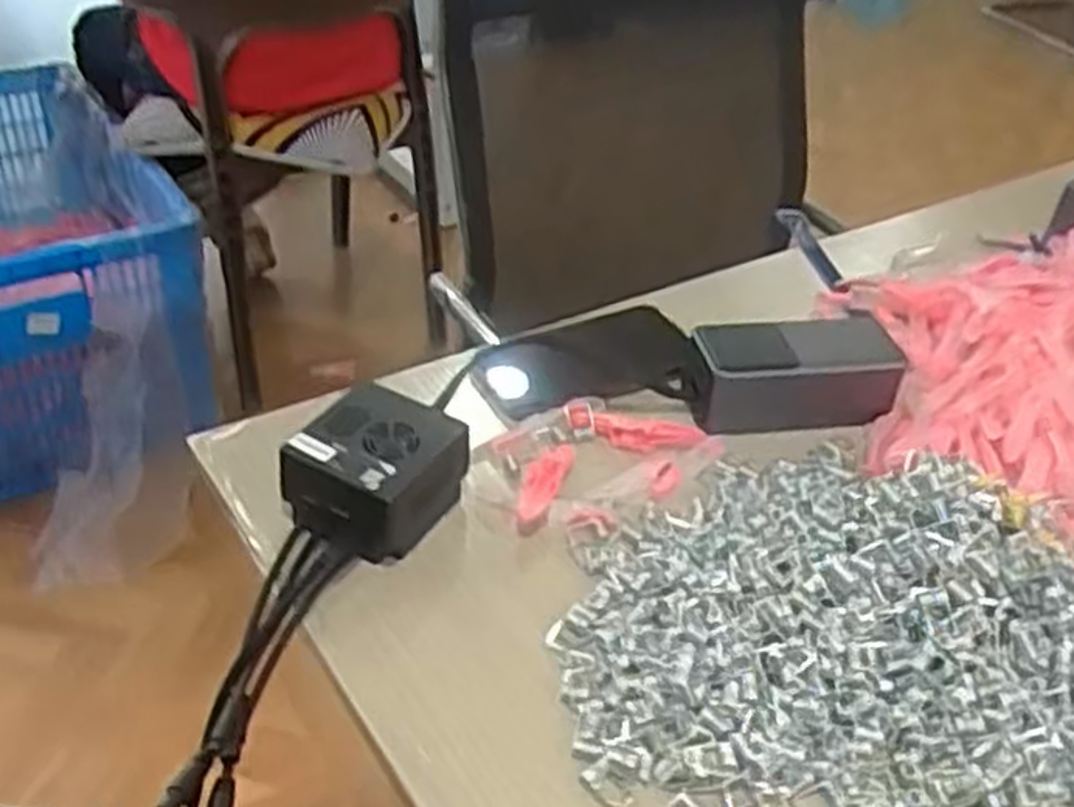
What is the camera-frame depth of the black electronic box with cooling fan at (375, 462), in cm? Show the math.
Opposite edges: (296, 433), (449, 511)
Real size across the view: about 9.3 cm
Size in the image = sqrt((449 - 296)^2 + (511 - 433)^2) = 172 px
Focal length: about 1060 px
Distance = focal length * real size / size in the image = 1060 * 9.3 / 172 = 57.3 cm
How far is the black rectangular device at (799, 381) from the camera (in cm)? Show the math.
Opposite edges: (711, 380), (905, 367)
Real size across the view: about 12.4 cm
Size in the image = sqrt((905 - 711)^2 + (380 - 367)^2) = 194 px
Distance = focal length * real size / size in the image = 1060 * 12.4 / 194 = 67.8 cm
